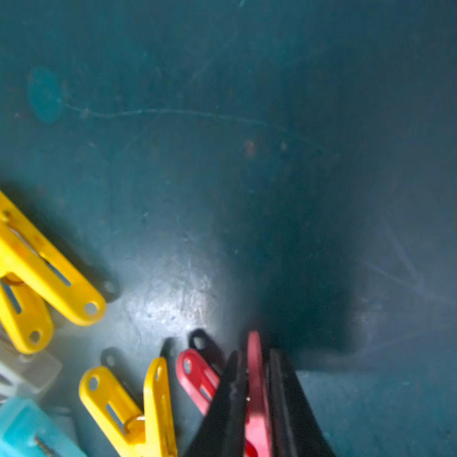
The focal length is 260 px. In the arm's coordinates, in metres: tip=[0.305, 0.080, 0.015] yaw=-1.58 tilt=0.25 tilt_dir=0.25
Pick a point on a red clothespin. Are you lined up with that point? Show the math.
Red clothespin: at (197, 376)
Going straight down, the gripper lands at: (261, 371)
Gap right in the picture ≈ -0.025 m
Gap up in the picture ≈ -0.003 m
Picture right, in the arm's axes = (cos(yaw), sin(yaw)) = (cos(-1.58), sin(-1.58)) = (-0.009, -1.000)
Picture up, in the arm's axes = (-sin(yaw), cos(yaw)) = (1.000, -0.009)
Move = gap right * picture right + gap up * picture up = -0.025 * (-0.009, -1.000) + (-0.003) * (1.000, -0.009) = (-0.003, 0.025) m
New position = tip + move = (0.305, 0.080) + (-0.003, 0.025) = (0.302, 0.105) m
Distance to move = sqrt((-0.003)^2 + 0.025^2) = 0.025 m
Lined up (within 0.02 m)? 0.025 >= 0.02, so no
